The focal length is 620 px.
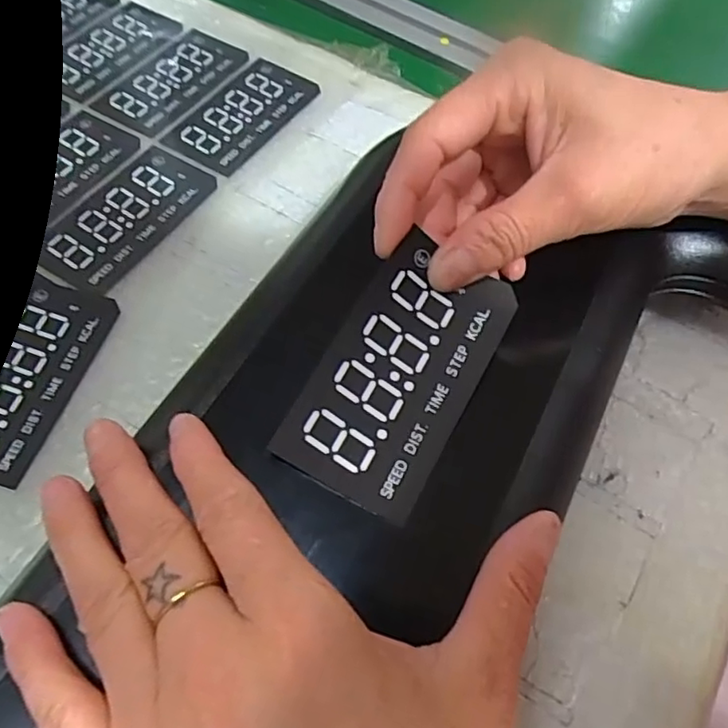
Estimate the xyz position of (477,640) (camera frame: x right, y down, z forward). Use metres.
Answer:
(0.029, 0.070, 0.158)

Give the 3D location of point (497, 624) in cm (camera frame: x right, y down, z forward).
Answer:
(3.5, 6.8, 16.2)

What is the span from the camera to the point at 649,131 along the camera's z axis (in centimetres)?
19.6

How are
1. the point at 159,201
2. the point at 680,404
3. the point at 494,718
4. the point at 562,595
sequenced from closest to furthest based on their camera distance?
1. the point at 494,718
2. the point at 562,595
3. the point at 680,404
4. the point at 159,201

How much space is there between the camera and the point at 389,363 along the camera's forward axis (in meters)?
0.210

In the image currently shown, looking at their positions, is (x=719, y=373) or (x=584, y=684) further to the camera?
(x=719, y=373)

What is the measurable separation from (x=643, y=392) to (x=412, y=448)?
0.415ft

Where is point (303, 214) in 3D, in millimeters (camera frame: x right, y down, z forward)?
(-31, -77, 319)

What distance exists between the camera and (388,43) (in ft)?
1.333

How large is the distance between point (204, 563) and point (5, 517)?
0.388ft

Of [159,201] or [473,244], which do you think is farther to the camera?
[159,201]

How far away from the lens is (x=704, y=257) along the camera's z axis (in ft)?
0.888

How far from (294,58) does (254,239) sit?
14.5cm

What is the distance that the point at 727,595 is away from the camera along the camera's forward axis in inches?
9.12

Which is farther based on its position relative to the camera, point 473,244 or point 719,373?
point 719,373

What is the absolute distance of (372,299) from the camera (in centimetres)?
21.3

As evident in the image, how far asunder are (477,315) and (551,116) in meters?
0.069

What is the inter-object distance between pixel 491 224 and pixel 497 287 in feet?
0.079

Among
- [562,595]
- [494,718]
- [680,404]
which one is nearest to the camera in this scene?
[494,718]

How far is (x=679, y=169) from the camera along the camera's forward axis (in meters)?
0.199

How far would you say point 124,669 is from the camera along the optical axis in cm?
15.2

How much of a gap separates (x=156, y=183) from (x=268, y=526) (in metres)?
0.226

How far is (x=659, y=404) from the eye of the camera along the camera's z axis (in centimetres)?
26.6
